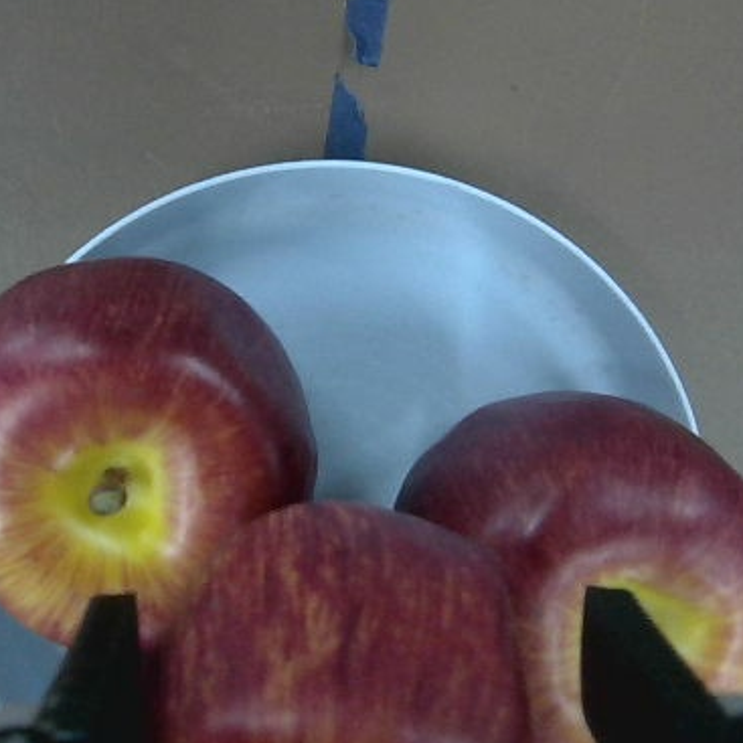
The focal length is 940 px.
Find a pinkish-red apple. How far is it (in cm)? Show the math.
Position in the image: (339, 646)
Edges: (169, 639), (511, 639)
Apparent size = 511 - 169 = 342 px
Actual size ≈ 4.8 cm
Depth = focal length × actual size / apparent size = 940 × 4.8 / 342 = 13.2 cm
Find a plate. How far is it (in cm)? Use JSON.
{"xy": [420, 300], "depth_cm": 23.3}
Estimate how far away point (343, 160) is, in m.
0.216
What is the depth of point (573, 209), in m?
0.235
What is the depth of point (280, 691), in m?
0.120
